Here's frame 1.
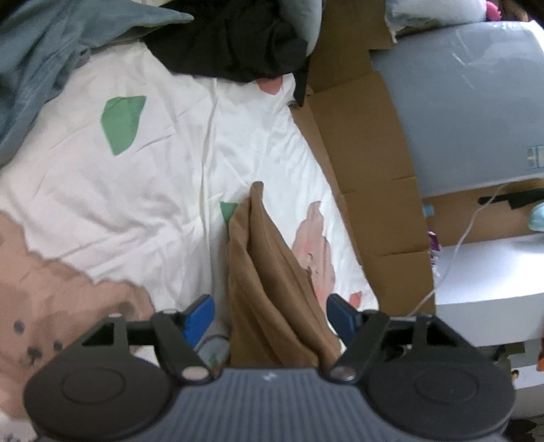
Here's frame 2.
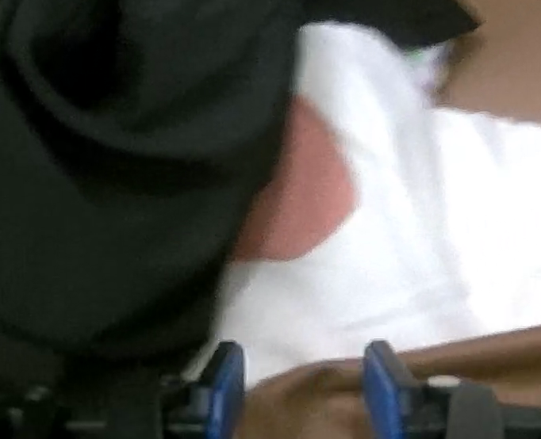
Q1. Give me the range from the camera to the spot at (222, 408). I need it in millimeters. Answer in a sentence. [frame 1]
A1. It's about 46 mm away.

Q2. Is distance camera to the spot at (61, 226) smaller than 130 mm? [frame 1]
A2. No

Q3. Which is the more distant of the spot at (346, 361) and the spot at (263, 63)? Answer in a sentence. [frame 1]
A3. The spot at (263, 63) is farther.

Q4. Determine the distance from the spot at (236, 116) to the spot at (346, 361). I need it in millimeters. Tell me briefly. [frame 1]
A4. Around 379 mm.

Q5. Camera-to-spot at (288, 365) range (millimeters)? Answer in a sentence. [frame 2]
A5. Its depth is about 190 mm.

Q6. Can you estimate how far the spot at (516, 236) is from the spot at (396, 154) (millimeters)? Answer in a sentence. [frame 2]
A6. I'd say 65 mm.

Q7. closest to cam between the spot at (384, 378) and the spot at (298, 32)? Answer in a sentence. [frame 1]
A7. The spot at (384, 378) is closest.

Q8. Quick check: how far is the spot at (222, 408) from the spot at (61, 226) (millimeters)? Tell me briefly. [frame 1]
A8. 222 mm or so.

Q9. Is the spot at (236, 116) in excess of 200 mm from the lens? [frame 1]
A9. Yes

